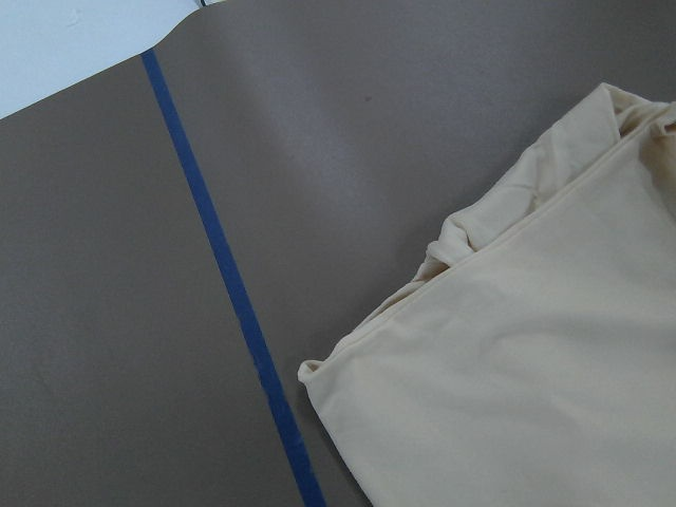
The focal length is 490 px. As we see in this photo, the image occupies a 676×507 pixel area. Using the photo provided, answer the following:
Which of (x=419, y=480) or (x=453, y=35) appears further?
(x=453, y=35)

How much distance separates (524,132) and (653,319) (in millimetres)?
123

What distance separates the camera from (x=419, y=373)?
25.6 centimetres

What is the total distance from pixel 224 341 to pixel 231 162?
11.5cm

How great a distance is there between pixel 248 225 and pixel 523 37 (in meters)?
0.209

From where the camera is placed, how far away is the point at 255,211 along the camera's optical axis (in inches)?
11.86

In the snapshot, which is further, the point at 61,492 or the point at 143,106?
the point at 143,106

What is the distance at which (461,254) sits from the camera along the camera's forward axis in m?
0.273

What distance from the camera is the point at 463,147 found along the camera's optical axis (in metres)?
0.293

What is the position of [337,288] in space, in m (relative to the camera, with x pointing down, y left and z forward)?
(0.018, 0.001, 0.278)

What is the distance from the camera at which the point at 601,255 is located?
26.0cm

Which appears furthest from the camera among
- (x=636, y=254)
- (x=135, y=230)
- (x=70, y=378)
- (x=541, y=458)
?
(x=135, y=230)

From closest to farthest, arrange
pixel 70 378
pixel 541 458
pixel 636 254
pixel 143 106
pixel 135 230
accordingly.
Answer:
pixel 541 458, pixel 636 254, pixel 70 378, pixel 135 230, pixel 143 106

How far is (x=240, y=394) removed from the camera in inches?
10.58

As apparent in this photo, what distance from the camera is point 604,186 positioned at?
0.271 meters

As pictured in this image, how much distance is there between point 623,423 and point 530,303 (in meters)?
0.070

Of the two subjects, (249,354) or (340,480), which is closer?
(340,480)

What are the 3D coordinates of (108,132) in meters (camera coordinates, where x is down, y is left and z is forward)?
(-0.085, 0.159, 0.338)

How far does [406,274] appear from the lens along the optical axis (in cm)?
27.5

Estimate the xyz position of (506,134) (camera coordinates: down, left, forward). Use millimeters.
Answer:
(-72, -99, 291)

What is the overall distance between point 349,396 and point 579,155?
7.35 inches

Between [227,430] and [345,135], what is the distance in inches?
7.33

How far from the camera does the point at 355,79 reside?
1.049 ft
